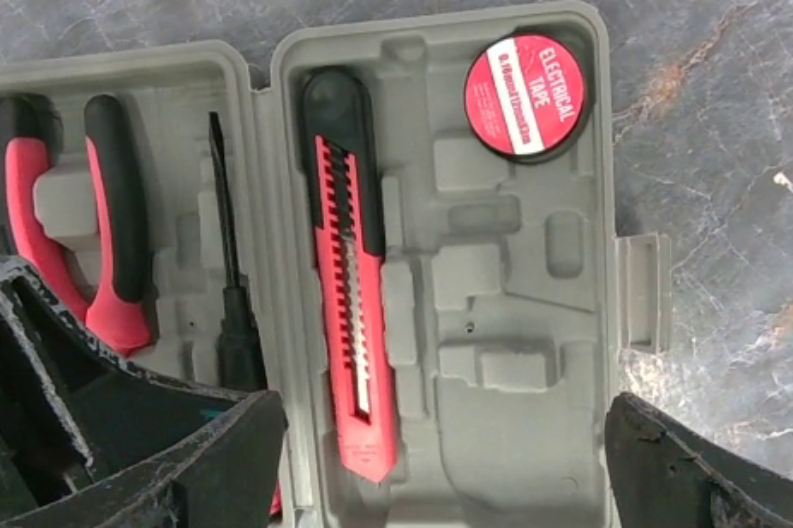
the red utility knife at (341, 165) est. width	1 in
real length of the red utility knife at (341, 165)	6 in
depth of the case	10 in
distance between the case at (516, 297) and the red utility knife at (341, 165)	3 in
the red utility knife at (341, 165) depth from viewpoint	10 in
